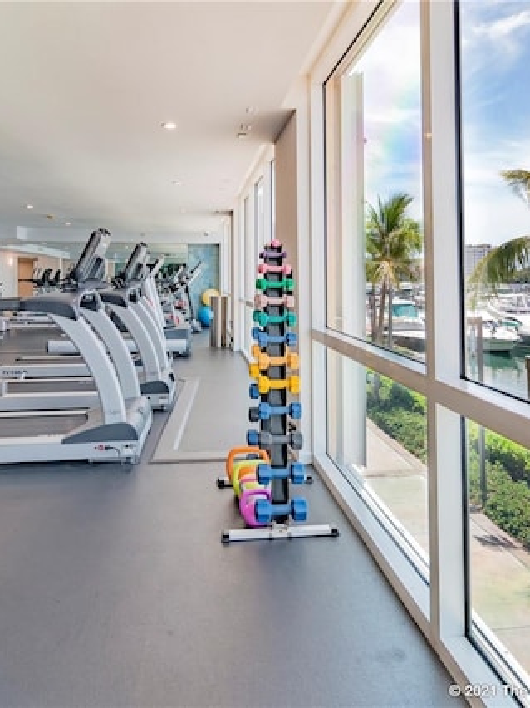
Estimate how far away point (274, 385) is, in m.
2.54
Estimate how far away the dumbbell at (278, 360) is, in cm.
254.5
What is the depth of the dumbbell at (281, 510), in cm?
249.2
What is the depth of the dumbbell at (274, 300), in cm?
260.1
